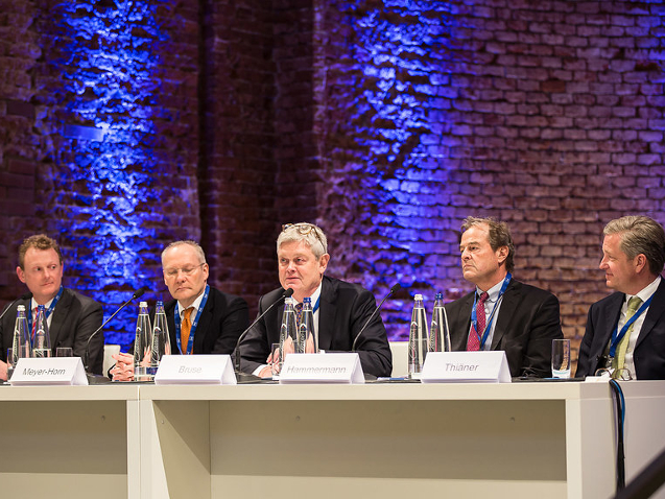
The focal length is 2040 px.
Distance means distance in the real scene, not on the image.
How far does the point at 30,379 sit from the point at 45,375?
0.14 feet

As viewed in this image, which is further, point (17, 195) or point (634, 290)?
point (17, 195)

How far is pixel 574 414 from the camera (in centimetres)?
435

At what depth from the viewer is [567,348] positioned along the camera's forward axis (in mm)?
5168

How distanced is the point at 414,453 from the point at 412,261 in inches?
237

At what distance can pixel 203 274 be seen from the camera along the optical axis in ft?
26.7

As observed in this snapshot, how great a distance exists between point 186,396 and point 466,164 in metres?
6.52

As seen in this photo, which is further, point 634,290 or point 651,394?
point 634,290

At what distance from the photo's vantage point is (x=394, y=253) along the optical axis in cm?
1118

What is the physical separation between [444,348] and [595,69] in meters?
6.46

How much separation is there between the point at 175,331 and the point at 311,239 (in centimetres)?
103

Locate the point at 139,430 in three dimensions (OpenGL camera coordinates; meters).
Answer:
(-0.50, -0.47, -5.28)

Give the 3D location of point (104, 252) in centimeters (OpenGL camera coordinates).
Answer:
(-117, -1, -1045)

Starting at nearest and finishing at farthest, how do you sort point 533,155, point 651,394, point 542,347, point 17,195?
point 651,394 → point 542,347 → point 17,195 → point 533,155

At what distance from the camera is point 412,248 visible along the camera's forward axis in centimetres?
1128

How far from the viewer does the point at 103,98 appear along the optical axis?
10564 mm

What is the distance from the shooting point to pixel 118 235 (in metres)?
10.5

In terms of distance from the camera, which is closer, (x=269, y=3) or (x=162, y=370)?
(x=162, y=370)

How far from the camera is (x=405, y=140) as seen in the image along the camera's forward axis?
446 inches

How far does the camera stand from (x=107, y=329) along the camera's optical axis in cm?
1027

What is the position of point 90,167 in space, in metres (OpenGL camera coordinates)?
(-1.24, 0.42, -10.44)

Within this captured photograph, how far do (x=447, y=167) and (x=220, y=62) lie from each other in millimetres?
1409

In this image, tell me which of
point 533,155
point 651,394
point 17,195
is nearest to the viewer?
point 651,394
